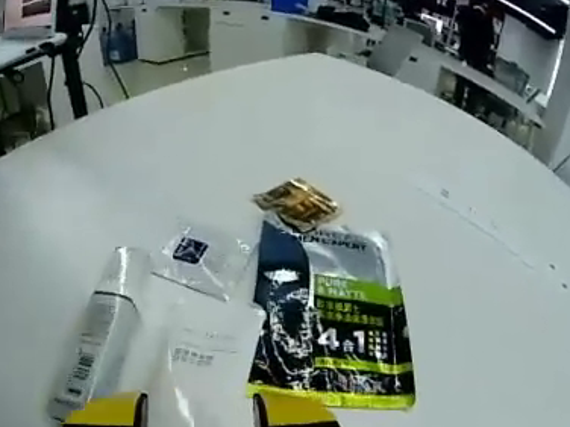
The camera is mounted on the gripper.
Operator: From this vantage point, how far off is the gold packet located at <296, 205>? Give it in millimetres.
Robot: 304
Operator: What's the depth of the slim bottle located at <99, 332> in this frame? Give it in millimetres.
Robot: 146
Operator: How far is point <376, 374> from where the picture was taken? Give it in millimetres.
Robot: 187
